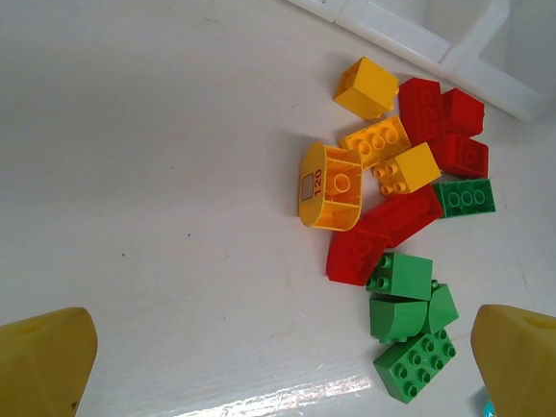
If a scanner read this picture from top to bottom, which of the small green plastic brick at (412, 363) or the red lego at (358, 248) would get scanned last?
The small green plastic brick.
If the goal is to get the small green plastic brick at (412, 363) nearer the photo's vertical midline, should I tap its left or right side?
Right.
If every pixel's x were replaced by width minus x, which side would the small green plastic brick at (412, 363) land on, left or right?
Left.
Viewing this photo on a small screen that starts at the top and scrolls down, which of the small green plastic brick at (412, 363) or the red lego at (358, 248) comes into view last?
The small green plastic brick.
